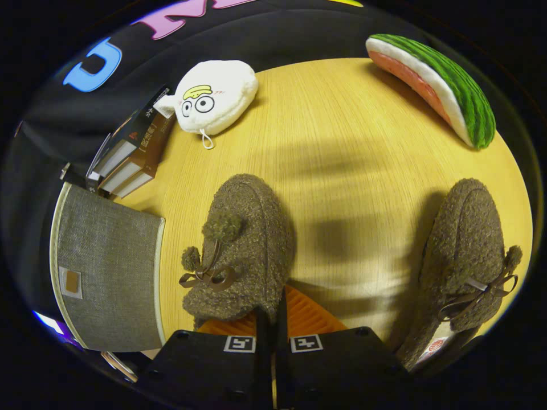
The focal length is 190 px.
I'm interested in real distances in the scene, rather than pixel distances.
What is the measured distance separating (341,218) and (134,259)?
276mm

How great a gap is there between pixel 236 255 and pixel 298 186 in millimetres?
117

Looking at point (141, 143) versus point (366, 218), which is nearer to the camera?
point (366, 218)

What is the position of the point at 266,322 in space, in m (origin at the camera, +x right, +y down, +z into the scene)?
(-0.004, 0.076, 0.086)

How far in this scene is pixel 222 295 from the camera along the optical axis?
0.333ft

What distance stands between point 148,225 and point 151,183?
0.148 metres

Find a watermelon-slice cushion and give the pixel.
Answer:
(433, 85)

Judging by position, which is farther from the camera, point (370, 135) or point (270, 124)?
point (270, 124)

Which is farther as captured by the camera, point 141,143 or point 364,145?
point 141,143

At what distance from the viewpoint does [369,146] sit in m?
0.191

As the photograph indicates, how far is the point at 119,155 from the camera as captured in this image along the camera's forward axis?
0.246 m

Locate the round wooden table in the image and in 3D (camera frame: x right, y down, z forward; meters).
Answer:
(336, 142), at (0.077, -0.090, 0.210)

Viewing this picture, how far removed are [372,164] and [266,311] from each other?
190 millimetres

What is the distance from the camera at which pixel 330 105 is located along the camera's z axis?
0.242 meters

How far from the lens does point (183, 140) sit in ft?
1.153

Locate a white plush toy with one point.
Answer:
(213, 96)

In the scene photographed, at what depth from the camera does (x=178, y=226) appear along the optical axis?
0.827 feet

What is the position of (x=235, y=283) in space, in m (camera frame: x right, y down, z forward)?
(-0.024, 0.057, 0.107)

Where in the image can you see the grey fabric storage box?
[102,273]

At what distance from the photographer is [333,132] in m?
0.217

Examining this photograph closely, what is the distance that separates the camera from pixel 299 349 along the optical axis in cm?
5.3
